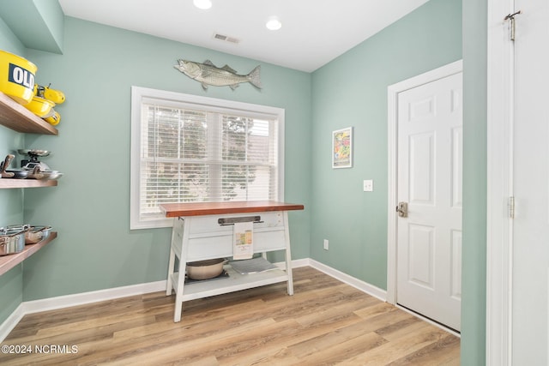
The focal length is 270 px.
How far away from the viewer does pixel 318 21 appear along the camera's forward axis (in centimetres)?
256

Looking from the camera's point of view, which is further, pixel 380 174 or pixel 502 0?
pixel 380 174

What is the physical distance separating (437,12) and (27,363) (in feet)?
12.8

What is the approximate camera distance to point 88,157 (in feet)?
8.39

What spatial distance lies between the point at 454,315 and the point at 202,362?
6.30 ft

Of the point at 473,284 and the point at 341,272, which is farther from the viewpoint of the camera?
the point at 341,272

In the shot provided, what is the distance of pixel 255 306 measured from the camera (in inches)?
98.6

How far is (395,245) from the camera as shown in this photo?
2570mm

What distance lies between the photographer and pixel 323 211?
3.51 m

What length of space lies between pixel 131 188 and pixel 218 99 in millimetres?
1360

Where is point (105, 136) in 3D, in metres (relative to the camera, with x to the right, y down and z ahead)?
(-1.66, -0.45, 2.62)

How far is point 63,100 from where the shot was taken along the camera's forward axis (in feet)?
7.77

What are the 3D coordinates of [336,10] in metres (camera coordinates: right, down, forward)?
(0.56, -1.54, 2.40)

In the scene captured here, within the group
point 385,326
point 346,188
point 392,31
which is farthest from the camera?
point 346,188

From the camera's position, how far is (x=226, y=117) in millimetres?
3230

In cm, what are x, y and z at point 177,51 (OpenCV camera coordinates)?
(-106, -143, 293)

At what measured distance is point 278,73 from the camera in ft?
11.6

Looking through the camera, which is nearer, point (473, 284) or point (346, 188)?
point (473, 284)

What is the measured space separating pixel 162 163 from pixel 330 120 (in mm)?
2074

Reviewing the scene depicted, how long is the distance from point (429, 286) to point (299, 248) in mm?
1689

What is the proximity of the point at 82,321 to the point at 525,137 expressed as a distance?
10.3ft

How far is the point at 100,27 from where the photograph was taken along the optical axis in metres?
2.59

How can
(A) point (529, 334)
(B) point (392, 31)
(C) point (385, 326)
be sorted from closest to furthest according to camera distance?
(A) point (529, 334)
(C) point (385, 326)
(B) point (392, 31)
